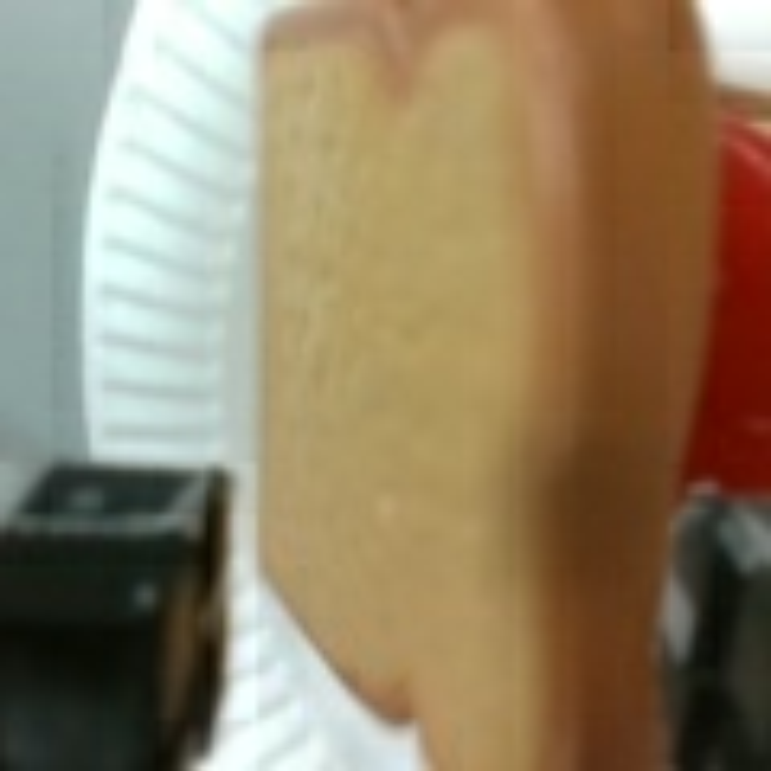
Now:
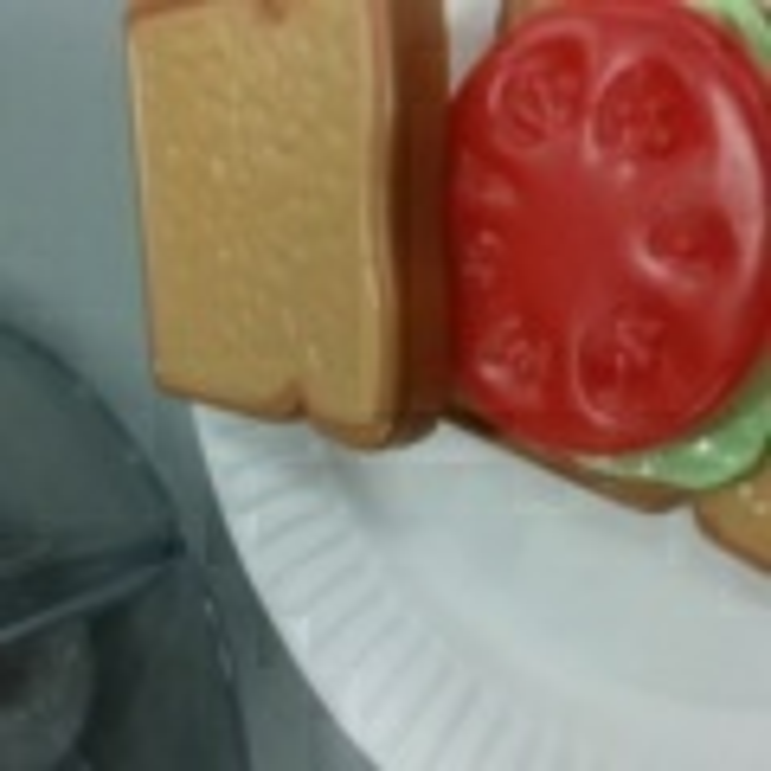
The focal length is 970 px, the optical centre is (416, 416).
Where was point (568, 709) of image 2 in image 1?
out of view
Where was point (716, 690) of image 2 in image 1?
out of view
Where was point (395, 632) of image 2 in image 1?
out of view
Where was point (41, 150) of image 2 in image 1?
out of view
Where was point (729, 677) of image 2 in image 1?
out of view
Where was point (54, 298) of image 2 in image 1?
out of view
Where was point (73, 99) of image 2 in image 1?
out of view
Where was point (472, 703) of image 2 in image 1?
out of view
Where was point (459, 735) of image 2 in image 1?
out of view
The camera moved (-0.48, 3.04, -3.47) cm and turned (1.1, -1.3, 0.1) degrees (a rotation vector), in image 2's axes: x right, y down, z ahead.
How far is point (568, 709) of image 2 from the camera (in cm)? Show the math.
Match in image 1: out of view, so can't triangulate
Estimated depth ~ 19.2 cm
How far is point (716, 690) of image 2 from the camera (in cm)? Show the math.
Match in image 1: out of view, so can't triangulate
Estimated depth ~ 17.5 cm
